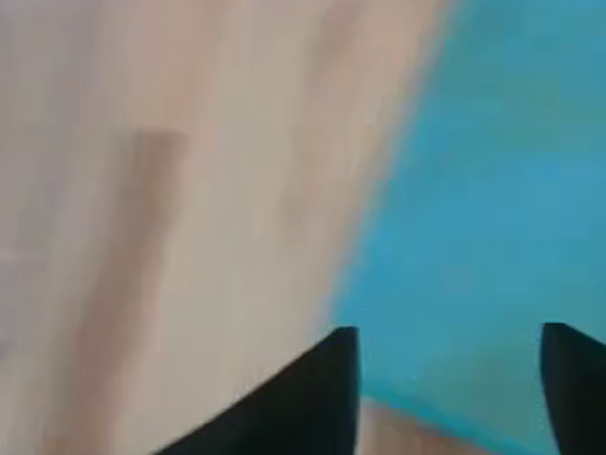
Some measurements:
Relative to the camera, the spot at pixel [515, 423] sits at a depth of 18 cm.
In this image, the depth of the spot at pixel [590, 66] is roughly 20 cm.
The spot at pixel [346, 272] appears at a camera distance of 21 cm.
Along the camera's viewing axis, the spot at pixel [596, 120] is 20 cm out.
